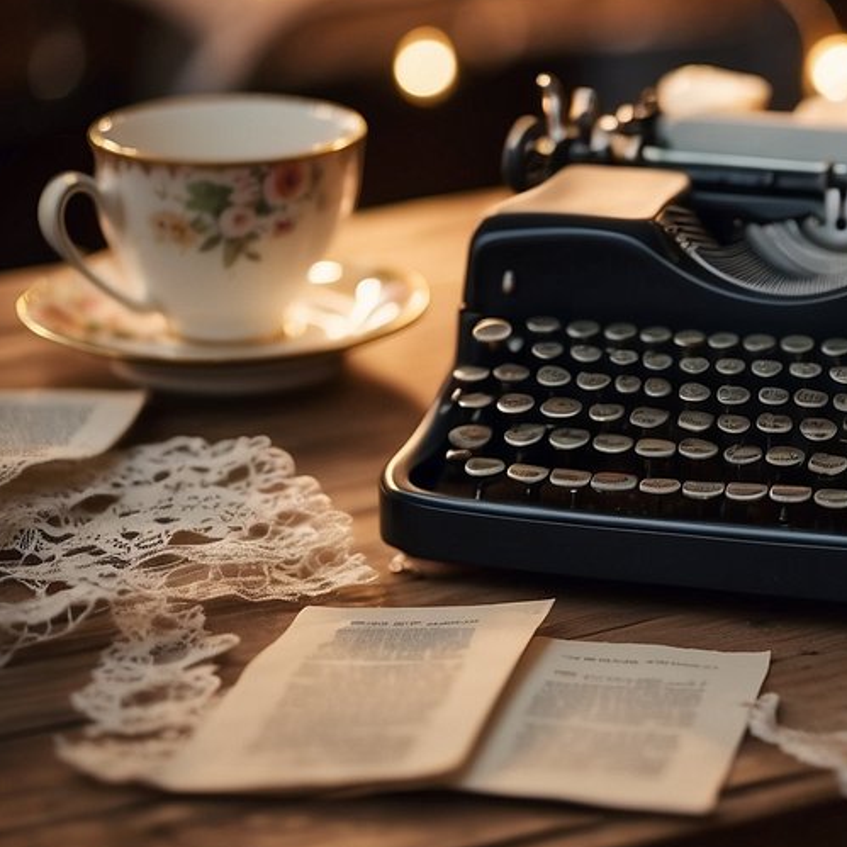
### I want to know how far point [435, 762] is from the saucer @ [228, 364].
I'd say 34.3 cm.

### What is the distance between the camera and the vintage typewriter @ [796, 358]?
126.5 cm.

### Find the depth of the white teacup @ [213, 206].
137.8 cm or so.

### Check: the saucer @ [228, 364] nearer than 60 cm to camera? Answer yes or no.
No

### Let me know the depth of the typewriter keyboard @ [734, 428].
The typewriter keyboard @ [734, 428] sits about 123.5 cm away.

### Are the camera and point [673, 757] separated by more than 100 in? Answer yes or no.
No

